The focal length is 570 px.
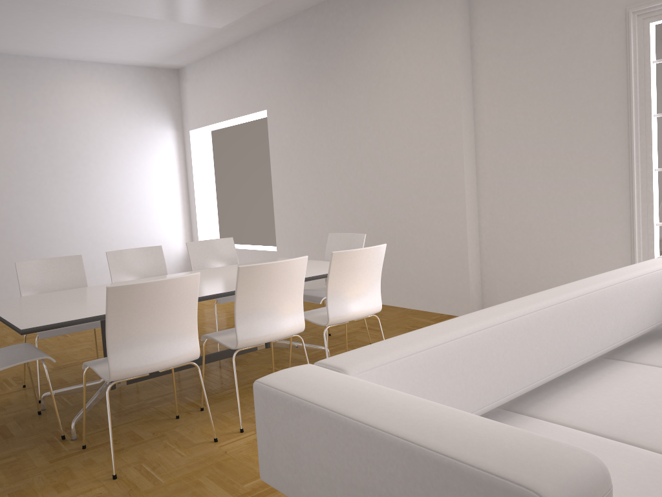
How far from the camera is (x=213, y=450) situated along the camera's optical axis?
2.98m

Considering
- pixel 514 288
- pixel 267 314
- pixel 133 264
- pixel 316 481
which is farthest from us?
pixel 514 288

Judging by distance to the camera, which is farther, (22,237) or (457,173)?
(22,237)

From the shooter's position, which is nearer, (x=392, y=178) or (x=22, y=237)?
(x=392, y=178)

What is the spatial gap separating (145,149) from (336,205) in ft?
13.4

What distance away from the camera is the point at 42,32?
23.5 feet

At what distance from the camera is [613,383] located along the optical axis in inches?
82.8

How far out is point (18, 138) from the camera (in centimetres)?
813

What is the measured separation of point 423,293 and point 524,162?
1.69 m

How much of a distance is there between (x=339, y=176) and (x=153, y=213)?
159 inches

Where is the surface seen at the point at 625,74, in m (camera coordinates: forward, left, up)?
(4.37, -2.25, 1.24)

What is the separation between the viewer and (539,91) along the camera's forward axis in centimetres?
493

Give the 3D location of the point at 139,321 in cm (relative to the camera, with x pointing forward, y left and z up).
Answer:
(279, 93, -41)

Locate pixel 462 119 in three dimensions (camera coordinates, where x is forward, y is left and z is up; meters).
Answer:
(5.36, -1.23, 1.09)

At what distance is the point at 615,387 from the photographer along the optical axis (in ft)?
6.77

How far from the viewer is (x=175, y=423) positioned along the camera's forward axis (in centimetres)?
337

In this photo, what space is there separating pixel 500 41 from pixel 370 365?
14.7 feet

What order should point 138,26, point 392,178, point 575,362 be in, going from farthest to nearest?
point 138,26 > point 392,178 > point 575,362

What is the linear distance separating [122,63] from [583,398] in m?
8.75

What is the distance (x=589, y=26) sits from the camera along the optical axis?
4548 millimetres

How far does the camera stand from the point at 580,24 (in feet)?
15.1

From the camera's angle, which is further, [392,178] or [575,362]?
[392,178]

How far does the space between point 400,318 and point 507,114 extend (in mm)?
2175
